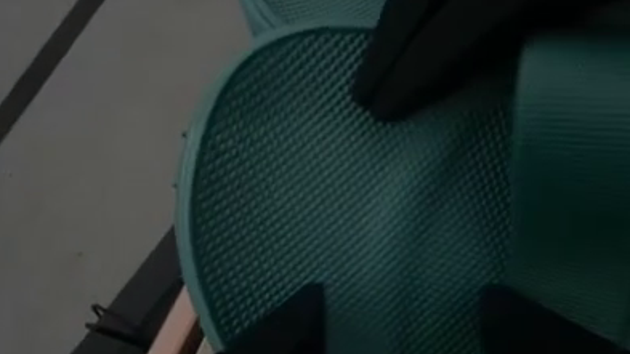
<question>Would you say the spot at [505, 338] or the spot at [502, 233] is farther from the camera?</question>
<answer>spot at [502, 233]</answer>
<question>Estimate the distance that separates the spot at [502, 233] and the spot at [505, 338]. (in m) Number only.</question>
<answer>0.042</answer>
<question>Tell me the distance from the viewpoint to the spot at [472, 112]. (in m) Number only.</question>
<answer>0.120</answer>
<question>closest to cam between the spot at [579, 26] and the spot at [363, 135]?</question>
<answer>spot at [579, 26]</answer>
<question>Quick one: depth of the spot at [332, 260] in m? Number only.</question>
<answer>0.116</answer>
